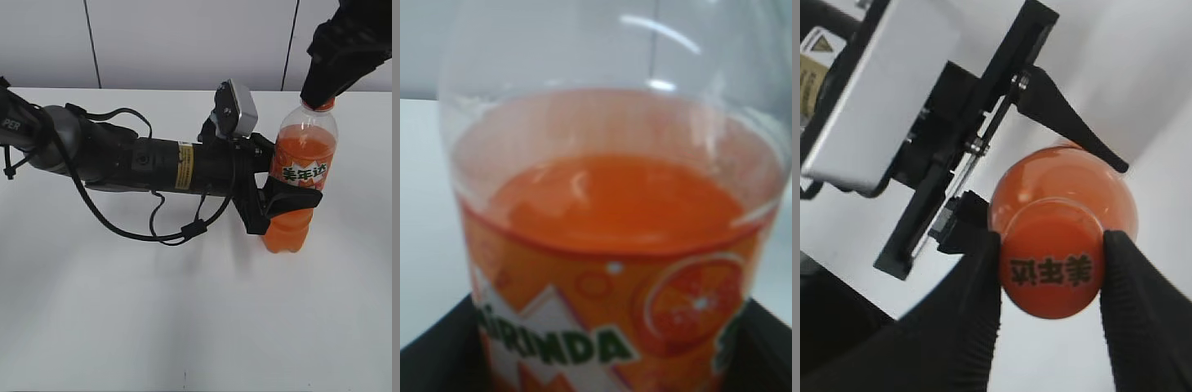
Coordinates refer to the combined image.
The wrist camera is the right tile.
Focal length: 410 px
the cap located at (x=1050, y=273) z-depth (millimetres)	111
